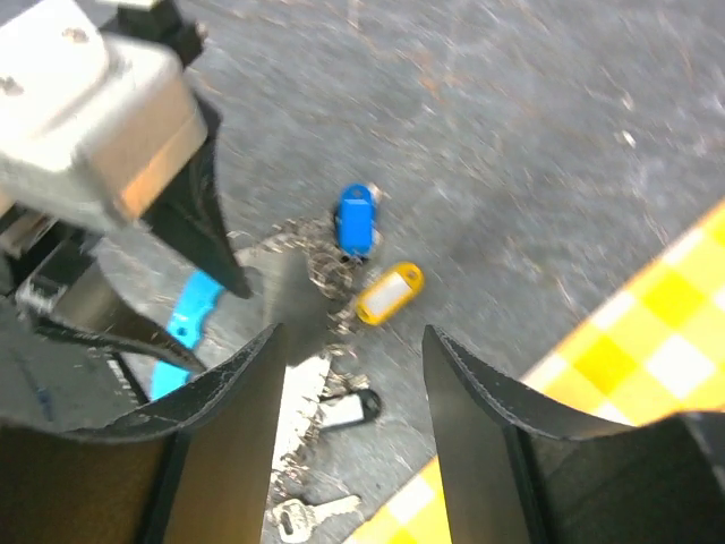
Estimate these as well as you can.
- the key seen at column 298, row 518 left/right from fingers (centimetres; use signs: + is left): 3.6
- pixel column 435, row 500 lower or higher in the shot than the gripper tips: lower
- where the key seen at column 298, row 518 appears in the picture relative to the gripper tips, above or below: below
